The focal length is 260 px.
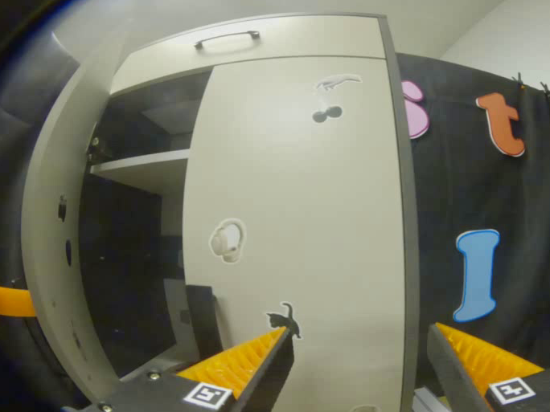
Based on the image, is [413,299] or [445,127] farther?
[445,127]

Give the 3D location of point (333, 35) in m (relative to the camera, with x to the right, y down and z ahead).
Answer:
(0.062, -0.307, 0.318)

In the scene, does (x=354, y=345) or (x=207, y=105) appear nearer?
(x=354, y=345)

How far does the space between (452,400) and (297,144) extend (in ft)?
0.92

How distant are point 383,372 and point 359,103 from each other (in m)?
0.37

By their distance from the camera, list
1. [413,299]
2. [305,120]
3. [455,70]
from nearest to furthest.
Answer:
[413,299]
[305,120]
[455,70]

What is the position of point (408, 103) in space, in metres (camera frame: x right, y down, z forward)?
(0.348, -0.339, 0.595)

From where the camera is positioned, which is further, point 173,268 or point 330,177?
point 173,268

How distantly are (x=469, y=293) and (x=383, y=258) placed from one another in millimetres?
491

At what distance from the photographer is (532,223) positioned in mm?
454

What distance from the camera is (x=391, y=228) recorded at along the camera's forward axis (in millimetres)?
242

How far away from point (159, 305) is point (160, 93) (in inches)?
19.97

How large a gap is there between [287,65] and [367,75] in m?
0.11

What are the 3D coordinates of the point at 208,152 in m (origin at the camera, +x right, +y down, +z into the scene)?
(-0.080, -0.068, 0.288)

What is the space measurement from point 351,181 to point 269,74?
202 millimetres

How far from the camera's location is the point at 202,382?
79 millimetres

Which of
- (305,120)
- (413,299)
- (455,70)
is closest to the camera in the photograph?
(413,299)

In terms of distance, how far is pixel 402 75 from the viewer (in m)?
0.63

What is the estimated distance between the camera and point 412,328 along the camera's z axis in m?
0.22

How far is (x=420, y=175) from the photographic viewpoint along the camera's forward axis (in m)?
0.56

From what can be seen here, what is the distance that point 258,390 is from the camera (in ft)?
0.28

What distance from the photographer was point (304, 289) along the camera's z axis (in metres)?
0.25

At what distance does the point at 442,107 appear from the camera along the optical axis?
0.58m
